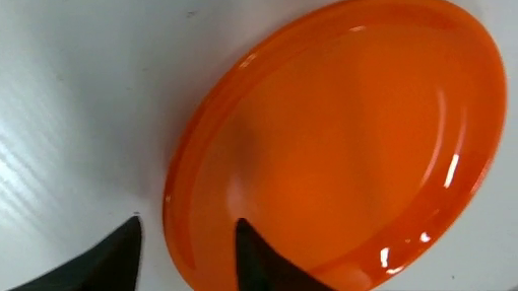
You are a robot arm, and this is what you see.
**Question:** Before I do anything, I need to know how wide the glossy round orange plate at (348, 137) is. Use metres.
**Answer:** 0.152 metres

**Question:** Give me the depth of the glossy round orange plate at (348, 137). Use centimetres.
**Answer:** 16.2 centimetres

